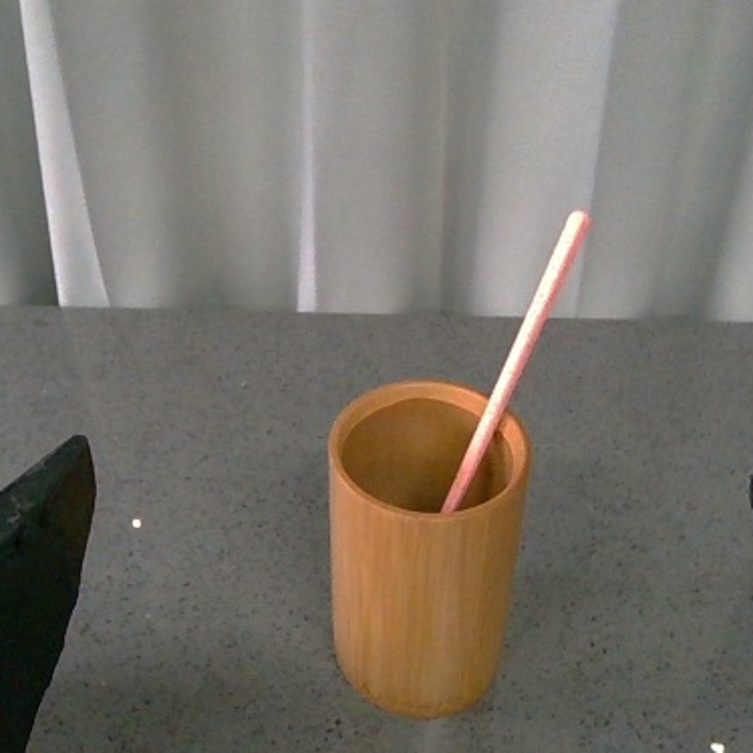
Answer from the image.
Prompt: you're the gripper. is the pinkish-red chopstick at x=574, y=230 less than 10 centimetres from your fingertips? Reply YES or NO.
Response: NO.

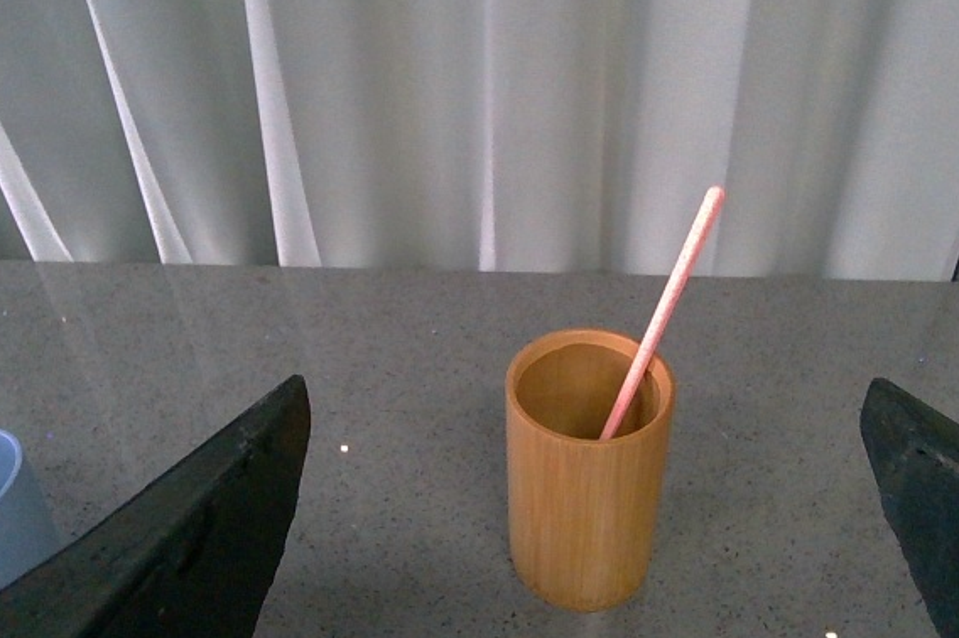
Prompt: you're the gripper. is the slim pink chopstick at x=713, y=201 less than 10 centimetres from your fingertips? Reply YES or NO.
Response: NO.

